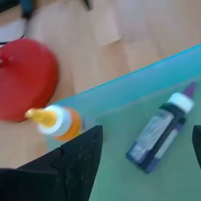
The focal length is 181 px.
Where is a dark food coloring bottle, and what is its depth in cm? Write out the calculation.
Location: (161, 134)
Edges: (150, 120), (175, 137)
Span in the image = √((175 − 150)² + (137 − 120)²) = 30 px
Real span ≈ 3.4 cm
Depth = focal length × real span / span in the image = 181 × 3.4 / 30 = 20.5 cm
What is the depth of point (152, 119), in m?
0.21
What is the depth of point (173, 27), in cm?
26.7
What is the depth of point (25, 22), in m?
0.34
